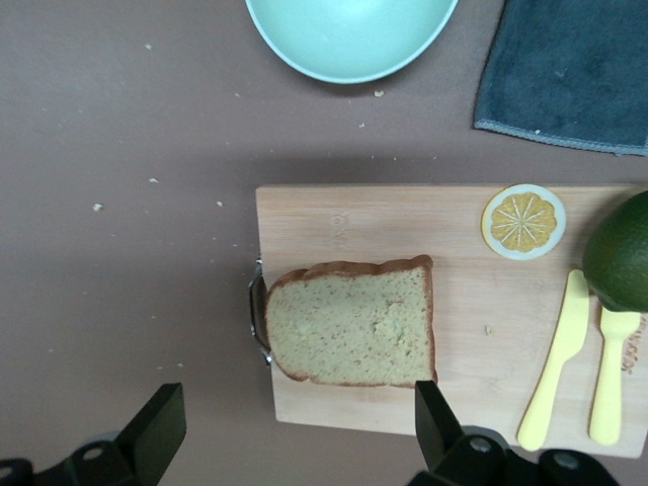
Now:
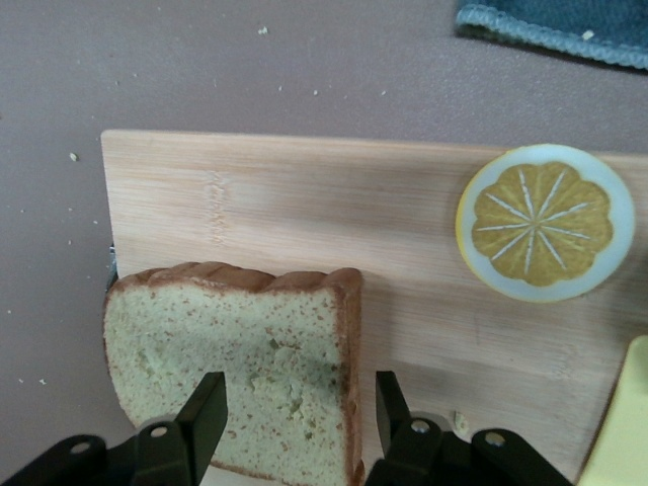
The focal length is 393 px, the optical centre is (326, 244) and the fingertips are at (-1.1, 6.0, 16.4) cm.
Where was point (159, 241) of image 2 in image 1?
[297, 252]
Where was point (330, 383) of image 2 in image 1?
[421, 319]
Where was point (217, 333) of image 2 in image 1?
[350, 302]
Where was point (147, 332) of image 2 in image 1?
[300, 309]
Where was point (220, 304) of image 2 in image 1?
[352, 284]
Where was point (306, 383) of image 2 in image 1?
[406, 321]
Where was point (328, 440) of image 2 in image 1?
[419, 353]
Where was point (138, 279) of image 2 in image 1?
[295, 277]
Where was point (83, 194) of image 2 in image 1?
[226, 228]
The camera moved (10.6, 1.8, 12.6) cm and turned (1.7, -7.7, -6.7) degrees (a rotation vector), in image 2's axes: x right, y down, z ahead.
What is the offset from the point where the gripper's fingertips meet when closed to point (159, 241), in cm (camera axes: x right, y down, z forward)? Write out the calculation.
Match in image 1: (297, 252)
Lens distortion: small
With the camera's turn undone = (297, 252) rotated by (-1.7, 7.7, 6.7) degrees = (348, 263)
Shift in x = 348 − 159 = 189 px
Pixels from centre = 348 − 326 = 22 px
Depth = (focal length × move right − pixels from centre × move ahead) / shift = (393 × 10.6 − 22 × 12.6) / 189 = (4165.8 − 277.2) / 189 = 3888.6 / 189 = 20.6 cm
Right of the camera = (x − centre x) × depth / focal length = (159 − 326) × 20.6 / 393 = -8.8 cm
Down from the camera = (y − centre y) × depth / focal length = (241 − 244) × 20.6 / 393 = -0.2 cm
From the fingertips = (right, down, depth) − fingertips = (-8.8, -0.2, 20.6) − (-1.1, 6.0, 16.4) = (-7.7, -6.2, 4.2) cm
Between the fingers? no
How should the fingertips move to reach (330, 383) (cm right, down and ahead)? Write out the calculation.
Match in image 1: (421, 319)
Lens distortion: small
With the camera's turn undone = (421, 319) rotated by (-1.7, 7.7, 6.7) degrees = (469, 349)
Shift in x = 469 − 330 = 139 px
Pixels from centre = 469 − 326 = 143 px
Depth = (focal length × move right − pixels from centre × move ahead) / shift = (393 × 10.6 − 143 × 12.6) / 139 = (4165.8 − 1801.8) / 139 = 2364 / 139 = 17.0 cm
Right of the camera = (x − centre x) × depth / focal length = (330 − 326) × 17.0 / 393 = 0.2 cm
Down from the camera = (y − centre y) × depth / focal length = (383 − 244) × 17.0 / 393 = 6.0 cm
From the fingertips = (right, down, depth) − fingertips = (0.2, 6.0, 17.0) − (-1.1, 6.0, 16.4) = (1.3, 0.0, 0.6) cm
Between the fingers? maybe
